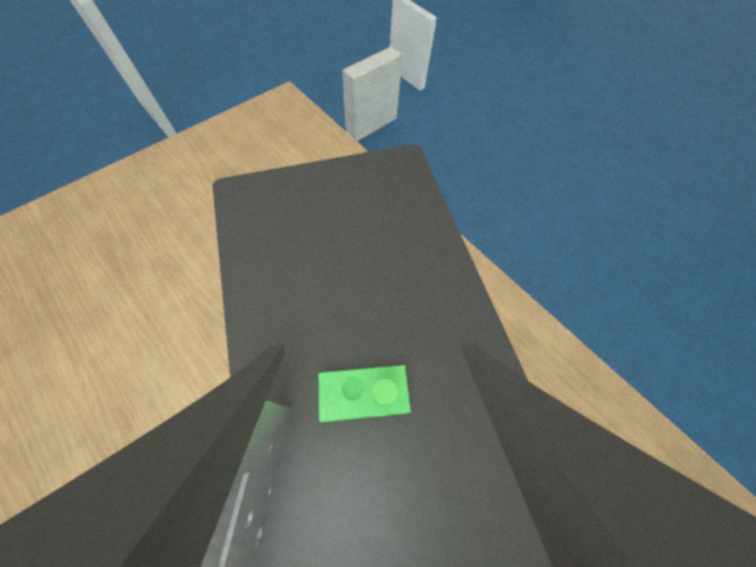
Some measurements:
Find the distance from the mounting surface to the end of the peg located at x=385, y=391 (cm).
3 centimetres

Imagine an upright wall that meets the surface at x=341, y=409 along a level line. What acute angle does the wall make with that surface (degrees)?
90°

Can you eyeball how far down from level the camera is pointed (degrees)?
65°

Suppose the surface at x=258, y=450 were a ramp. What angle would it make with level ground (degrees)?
90°

